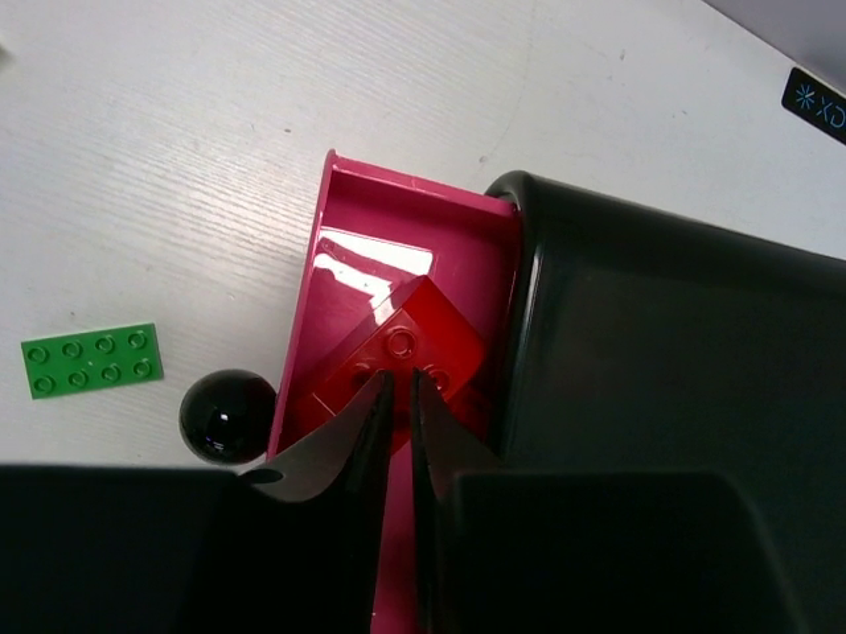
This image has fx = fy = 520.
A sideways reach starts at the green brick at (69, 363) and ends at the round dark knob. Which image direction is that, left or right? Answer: right
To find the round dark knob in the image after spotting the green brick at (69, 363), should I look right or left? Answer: right
